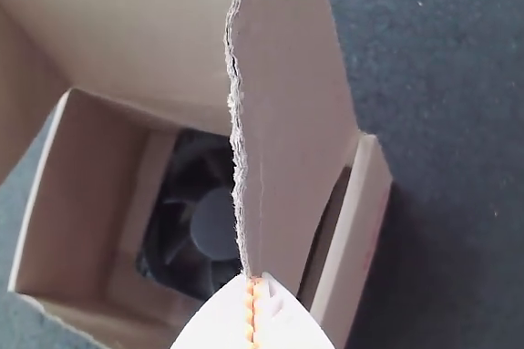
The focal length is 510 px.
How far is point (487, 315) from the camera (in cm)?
24.2
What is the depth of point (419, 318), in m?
0.26
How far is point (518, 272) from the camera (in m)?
0.24
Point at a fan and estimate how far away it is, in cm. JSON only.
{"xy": [190, 252], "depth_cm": 28.3}
